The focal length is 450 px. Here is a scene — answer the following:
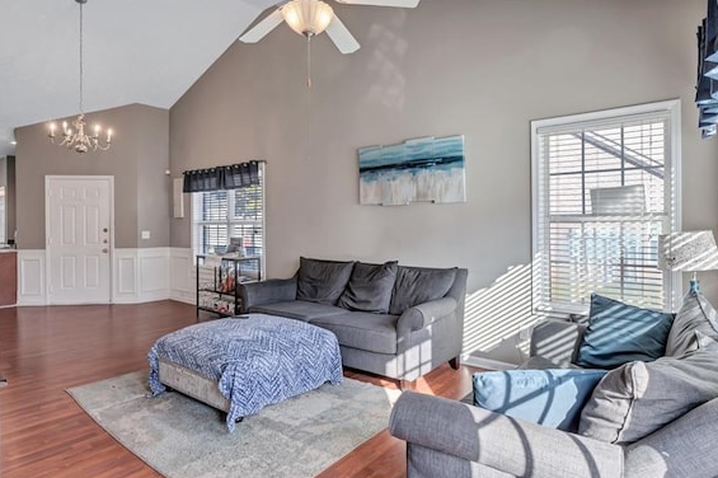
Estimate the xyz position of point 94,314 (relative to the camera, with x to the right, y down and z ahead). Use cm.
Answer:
(-368, 105, 630)

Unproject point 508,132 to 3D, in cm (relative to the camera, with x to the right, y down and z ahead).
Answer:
(129, -91, 388)

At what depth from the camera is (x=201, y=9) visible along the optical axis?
5.65 m

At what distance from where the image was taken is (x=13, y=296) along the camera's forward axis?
22.9ft

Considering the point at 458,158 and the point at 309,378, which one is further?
the point at 458,158

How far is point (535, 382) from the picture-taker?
152cm

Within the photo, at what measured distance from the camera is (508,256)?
3.90 m

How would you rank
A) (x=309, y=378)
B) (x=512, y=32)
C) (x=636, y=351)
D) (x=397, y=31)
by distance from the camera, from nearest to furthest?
(x=636, y=351)
(x=309, y=378)
(x=512, y=32)
(x=397, y=31)

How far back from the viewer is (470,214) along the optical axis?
4.09m

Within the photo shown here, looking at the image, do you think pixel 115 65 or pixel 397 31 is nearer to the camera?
pixel 397 31

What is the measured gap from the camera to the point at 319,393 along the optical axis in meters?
3.37

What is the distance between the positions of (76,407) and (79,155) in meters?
5.39

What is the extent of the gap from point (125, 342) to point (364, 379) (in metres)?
2.77

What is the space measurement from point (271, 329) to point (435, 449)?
1919 millimetres

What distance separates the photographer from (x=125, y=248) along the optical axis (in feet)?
23.8

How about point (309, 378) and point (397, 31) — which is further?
point (397, 31)

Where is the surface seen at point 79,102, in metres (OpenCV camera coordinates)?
(-4.11, -2.01, 6.68)

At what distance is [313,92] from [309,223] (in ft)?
5.04

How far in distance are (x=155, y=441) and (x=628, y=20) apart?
13.9ft

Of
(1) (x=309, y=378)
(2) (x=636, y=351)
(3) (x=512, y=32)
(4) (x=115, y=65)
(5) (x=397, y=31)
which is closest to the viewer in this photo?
(2) (x=636, y=351)

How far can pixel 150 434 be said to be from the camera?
2726 mm

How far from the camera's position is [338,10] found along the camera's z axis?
196 inches

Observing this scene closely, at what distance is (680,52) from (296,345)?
3324mm
